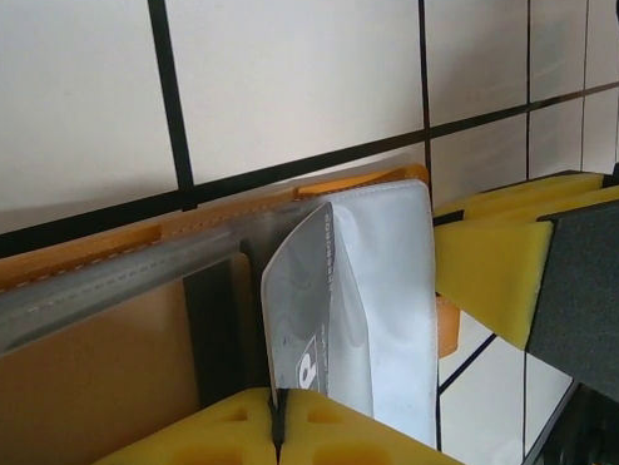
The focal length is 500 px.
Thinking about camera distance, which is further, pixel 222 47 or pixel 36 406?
pixel 222 47

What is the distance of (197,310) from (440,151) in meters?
0.119

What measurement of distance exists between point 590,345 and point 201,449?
0.109 m

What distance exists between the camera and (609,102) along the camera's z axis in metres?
0.368

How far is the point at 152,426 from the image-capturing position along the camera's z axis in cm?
8.5

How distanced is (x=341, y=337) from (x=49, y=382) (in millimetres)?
72

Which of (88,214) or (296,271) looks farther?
(296,271)

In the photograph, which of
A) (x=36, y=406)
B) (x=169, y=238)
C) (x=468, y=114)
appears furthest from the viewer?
(x=468, y=114)

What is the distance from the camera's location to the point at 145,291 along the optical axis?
0.273 feet

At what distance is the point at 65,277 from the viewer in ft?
0.244

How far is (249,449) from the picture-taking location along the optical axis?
2.66 inches

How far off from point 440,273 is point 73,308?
0.113 metres

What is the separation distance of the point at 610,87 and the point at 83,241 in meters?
0.395

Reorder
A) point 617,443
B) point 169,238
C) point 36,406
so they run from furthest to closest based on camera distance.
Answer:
point 617,443
point 169,238
point 36,406

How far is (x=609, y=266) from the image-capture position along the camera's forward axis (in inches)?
5.08

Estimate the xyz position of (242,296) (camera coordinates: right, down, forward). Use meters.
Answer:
(-0.014, 0.013, 0.101)

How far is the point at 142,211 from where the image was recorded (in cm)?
9.1

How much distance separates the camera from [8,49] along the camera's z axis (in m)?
0.071

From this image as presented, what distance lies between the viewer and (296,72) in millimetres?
120

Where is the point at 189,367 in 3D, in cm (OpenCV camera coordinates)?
(-2.2, 2.5, 9.1)

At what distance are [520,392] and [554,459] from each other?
82 mm

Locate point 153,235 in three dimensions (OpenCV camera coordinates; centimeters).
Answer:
(-2.9, 0.0, 9.0)

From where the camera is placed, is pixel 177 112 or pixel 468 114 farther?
pixel 468 114
